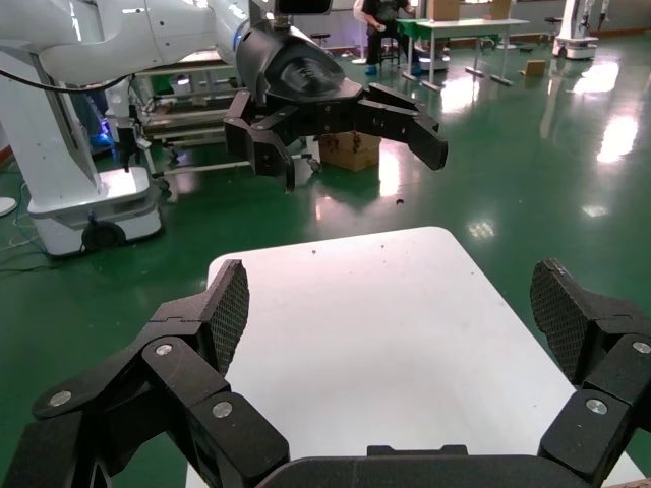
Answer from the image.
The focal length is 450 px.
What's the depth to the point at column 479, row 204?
7.4 ft
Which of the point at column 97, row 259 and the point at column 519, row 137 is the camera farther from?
The point at column 519, row 137
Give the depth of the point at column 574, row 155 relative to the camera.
8.8 ft
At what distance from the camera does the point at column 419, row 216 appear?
7.2 ft
